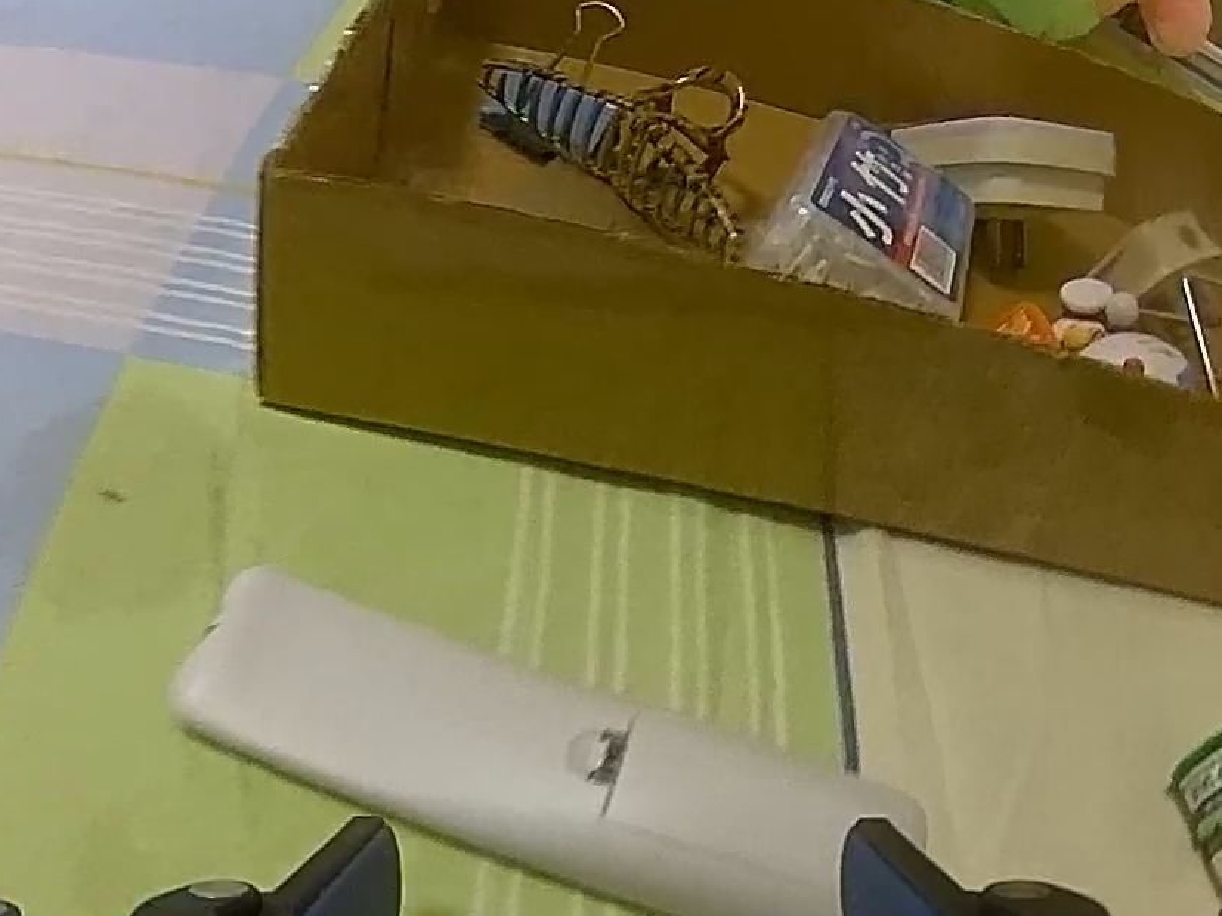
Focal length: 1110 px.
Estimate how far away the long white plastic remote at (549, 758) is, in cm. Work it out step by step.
Actual size ≈ 3.4 cm
Opposite edges: (513, 861), (574, 688)
Apparent size = √((574 − 513)² + (861 − 688)²) = 183 px
Distance = focal length × actual size / apparent size = 1110 × 3.4 / 183 = 20.6 cm
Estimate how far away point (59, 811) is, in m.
0.18
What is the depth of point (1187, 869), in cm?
22.8
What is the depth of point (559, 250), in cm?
20.9
